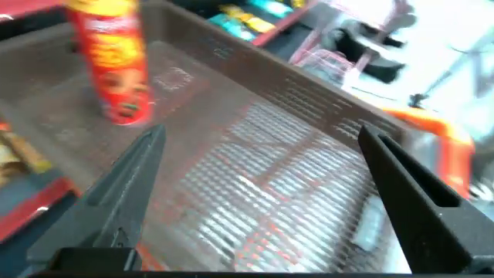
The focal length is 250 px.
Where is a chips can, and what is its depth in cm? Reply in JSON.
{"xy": [103, 18], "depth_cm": 25.9}
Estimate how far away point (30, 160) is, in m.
0.583
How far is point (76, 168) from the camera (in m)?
0.258
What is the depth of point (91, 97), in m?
0.400
